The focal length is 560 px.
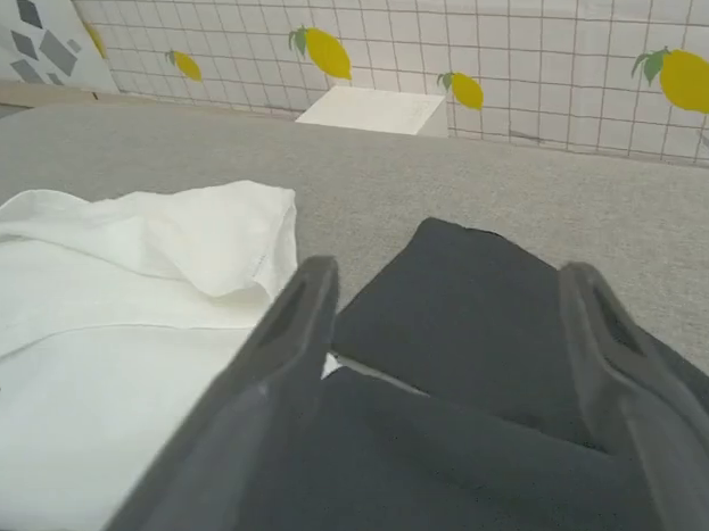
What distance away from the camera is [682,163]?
2.438 ft

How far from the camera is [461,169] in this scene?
0.35 m

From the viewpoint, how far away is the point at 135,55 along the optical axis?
1.15 metres

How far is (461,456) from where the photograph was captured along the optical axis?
0.620 ft

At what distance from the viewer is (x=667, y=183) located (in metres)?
0.30

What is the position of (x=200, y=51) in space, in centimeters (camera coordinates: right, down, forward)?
(-28.4, -39.9, 105.9)

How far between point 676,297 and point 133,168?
36.0 centimetres

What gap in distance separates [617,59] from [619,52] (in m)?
0.01

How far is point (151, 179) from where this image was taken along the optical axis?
0.40 meters

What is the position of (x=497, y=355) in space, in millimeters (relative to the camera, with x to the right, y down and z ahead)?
(60, 37, 230)

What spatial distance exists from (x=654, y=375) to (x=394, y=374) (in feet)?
0.52

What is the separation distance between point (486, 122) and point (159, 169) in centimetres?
59.3

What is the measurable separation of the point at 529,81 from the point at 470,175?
52.8 cm

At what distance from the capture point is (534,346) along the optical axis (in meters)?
0.23

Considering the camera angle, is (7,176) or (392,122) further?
(392,122)

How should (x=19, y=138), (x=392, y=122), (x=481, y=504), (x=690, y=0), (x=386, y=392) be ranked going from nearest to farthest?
1. (x=481, y=504)
2. (x=386, y=392)
3. (x=19, y=138)
4. (x=690, y=0)
5. (x=392, y=122)

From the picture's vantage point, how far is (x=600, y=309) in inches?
3.59

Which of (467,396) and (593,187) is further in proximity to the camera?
(593,187)

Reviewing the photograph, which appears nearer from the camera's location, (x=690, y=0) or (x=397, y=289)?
(x=397, y=289)

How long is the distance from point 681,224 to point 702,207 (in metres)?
0.02

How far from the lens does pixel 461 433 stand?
0.19 metres

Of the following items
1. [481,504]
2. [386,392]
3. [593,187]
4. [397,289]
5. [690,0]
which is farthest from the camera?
[690,0]

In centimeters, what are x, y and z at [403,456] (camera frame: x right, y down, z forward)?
(1.7, 6.6, 19.7)
